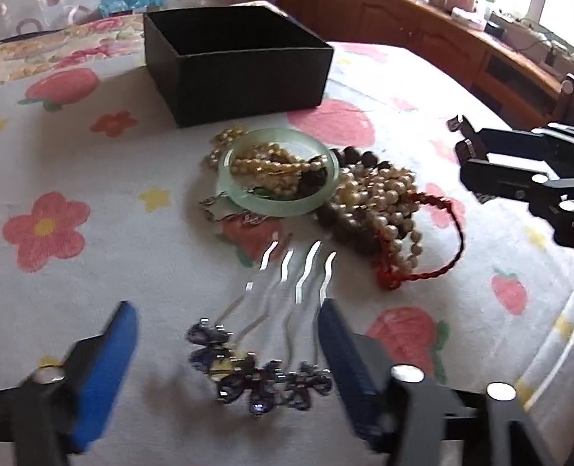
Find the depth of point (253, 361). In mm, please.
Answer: 130 mm.
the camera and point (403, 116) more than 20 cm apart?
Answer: Yes.
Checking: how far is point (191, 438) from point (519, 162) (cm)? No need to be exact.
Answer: 36 cm.
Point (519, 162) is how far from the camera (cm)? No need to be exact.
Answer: 29 cm.
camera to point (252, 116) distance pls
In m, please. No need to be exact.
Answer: 0.26 m.
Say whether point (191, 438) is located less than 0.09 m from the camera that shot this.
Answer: No.
